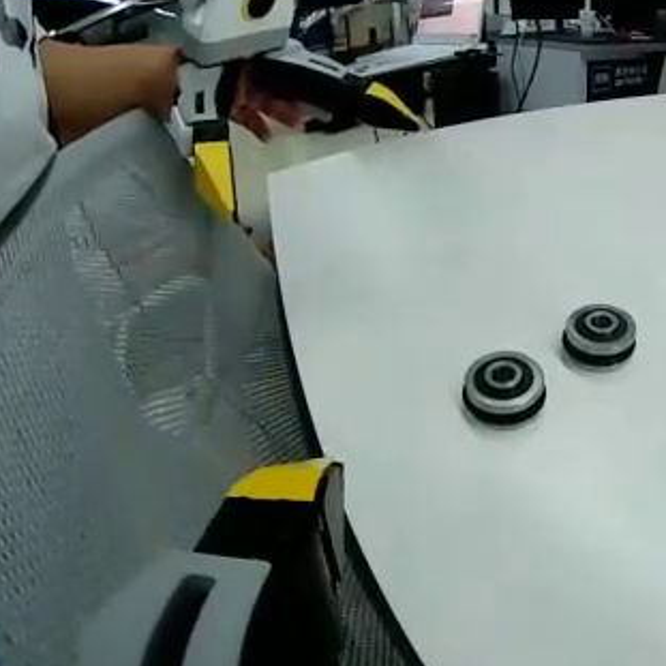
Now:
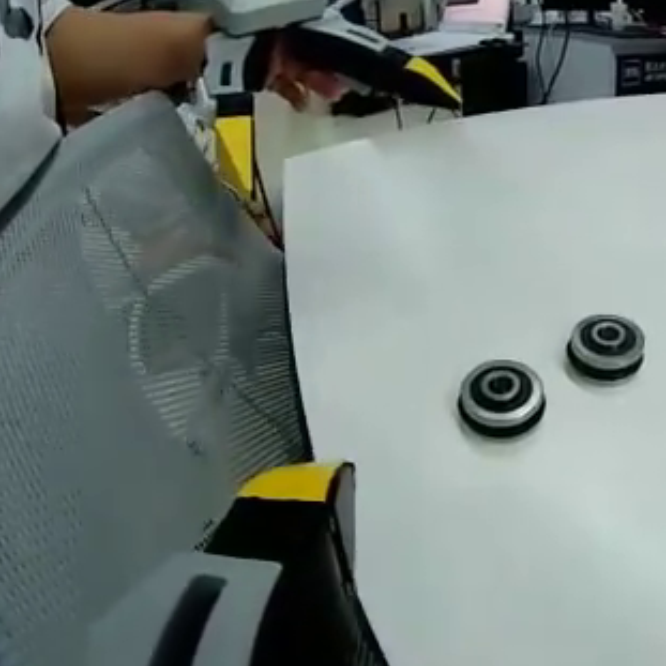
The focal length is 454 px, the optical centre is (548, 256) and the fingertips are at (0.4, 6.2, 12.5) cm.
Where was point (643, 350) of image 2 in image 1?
[635, 336]
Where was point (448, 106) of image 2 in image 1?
[408, 127]
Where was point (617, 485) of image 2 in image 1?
[620, 464]
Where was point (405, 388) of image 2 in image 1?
[408, 381]
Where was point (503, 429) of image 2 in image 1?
[506, 416]
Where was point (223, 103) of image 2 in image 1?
[199, 130]
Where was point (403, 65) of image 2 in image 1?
[364, 91]
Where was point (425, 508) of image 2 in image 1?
[436, 494]
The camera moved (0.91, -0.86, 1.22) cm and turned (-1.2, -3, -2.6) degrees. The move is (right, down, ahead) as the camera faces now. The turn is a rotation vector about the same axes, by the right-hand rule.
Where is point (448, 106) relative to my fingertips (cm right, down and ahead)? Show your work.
Match in image 1: (408, 127)
Lens distortion: small
Corrected for the turn = (408, 127) rotated by (1.2, 3, 2.6) degrees = (439, 113)
Shift in x = 439 - 448 = -9 px, too small to triangulate
Depth by eye ~ 28.3 cm
Right of the camera ~ -6.6 cm
Down from the camera ~ -9.9 cm
Offset = (right, down, depth) - fingertips = (-6.6, -9.9, 28.3) - (0.4, 6.2, 12.5) = (-7.0, -16.1, 15.8) cm
Between the fingers? no
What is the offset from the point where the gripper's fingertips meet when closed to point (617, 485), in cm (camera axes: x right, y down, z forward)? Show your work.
Match in image 1: (620, 464)
Lens distortion: too large to triangulate
Depth by eye ~ 19.1 cm
Right of the camera ~ 3.2 cm
Down from the camera ~ 10.7 cm
Offset = (right, down, depth) - fingertips = (3.2, 10.7, 19.1) - (0.4, 6.2, 12.5) = (2.8, 4.5, 6.6) cm
Between the fingers? no
